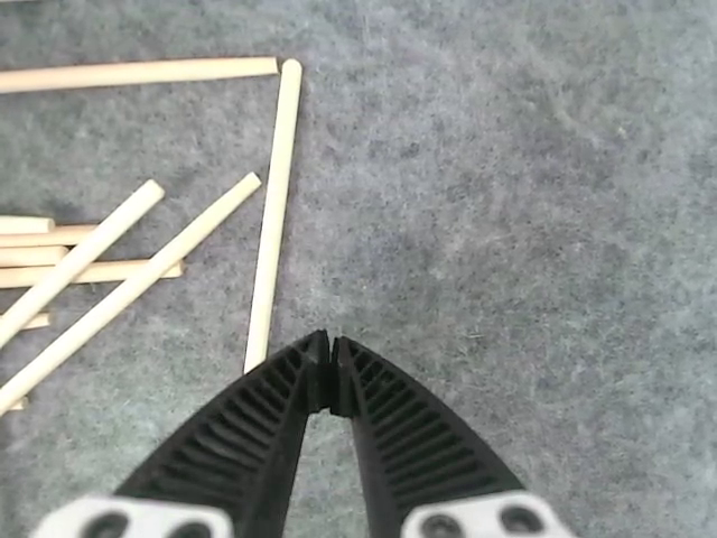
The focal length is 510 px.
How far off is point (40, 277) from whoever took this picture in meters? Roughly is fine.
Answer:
About 0.14 m
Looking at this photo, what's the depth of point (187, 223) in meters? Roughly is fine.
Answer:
About 0.15 m
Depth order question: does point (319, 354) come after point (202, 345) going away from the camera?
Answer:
No
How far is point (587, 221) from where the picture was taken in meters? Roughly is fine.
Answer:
About 0.15 m
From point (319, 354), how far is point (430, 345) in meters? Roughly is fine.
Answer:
About 0.04 m
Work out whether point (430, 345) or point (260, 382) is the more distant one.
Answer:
Point (430, 345)
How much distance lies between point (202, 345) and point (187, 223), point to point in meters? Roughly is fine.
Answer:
About 0.04 m
